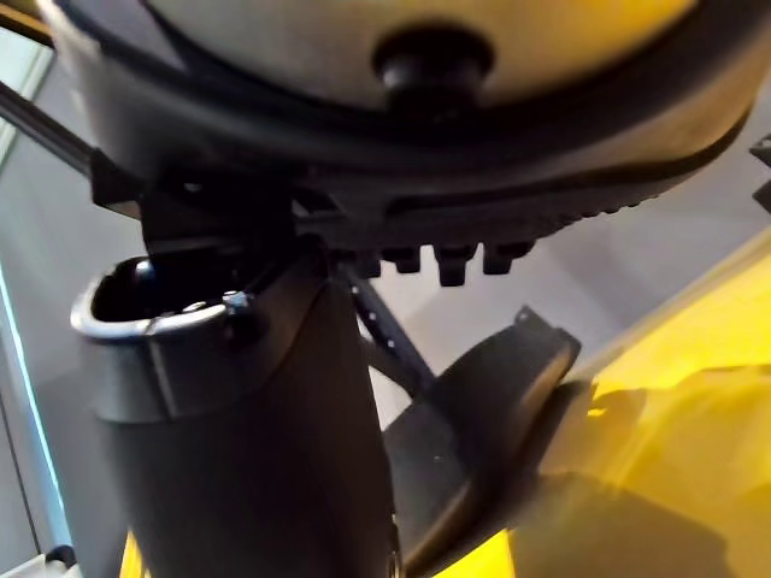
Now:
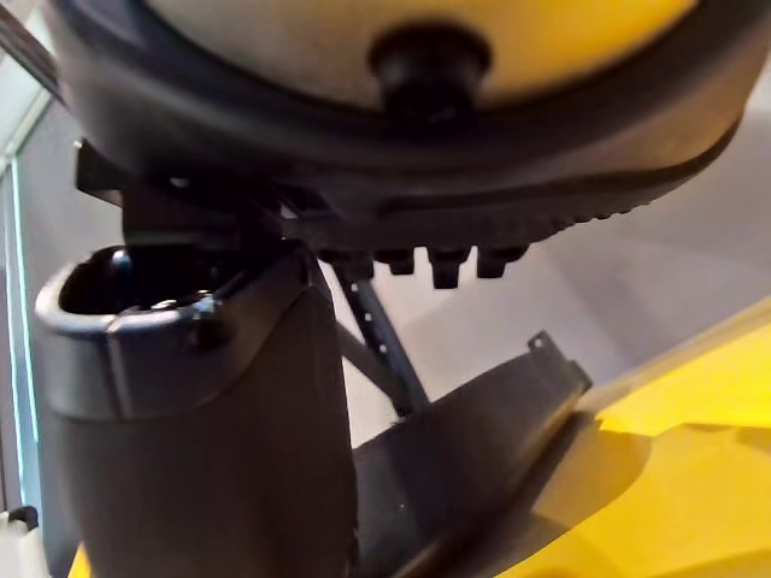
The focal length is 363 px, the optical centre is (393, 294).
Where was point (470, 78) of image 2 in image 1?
on the gripper
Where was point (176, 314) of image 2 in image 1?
moved
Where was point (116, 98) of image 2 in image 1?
on the gripper
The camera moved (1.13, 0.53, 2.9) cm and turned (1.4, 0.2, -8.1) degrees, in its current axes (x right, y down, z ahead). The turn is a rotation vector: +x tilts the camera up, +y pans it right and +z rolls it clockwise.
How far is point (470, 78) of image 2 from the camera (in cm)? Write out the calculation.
Match in image 1: it moves with the camera, so can't triangulate
Depth by eye ≈ 4.3 cm
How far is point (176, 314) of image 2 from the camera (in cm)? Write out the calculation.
Match in image 1: it moved, so can't triangulate
Depth by eye ≈ 5.1 cm
